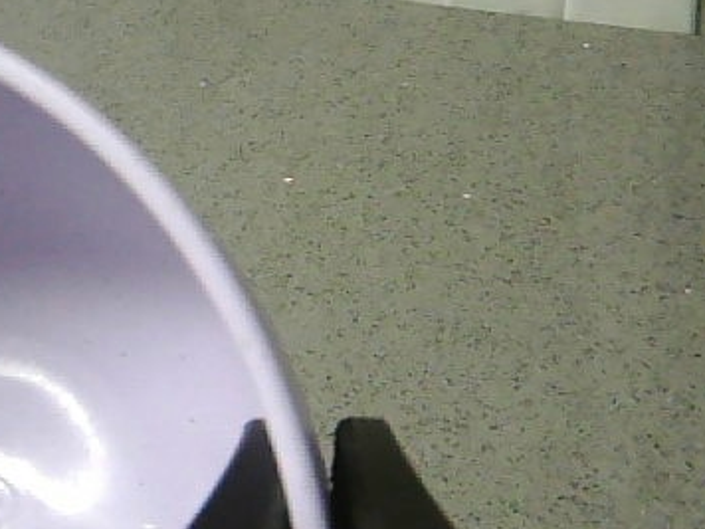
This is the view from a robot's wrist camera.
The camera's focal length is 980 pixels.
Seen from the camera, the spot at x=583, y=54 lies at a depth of 710 mm.
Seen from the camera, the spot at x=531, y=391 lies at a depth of 519 mm.
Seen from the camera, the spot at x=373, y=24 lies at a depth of 783 mm.
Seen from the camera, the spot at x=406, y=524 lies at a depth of 91 mm.
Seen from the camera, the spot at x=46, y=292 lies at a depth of 157 mm.
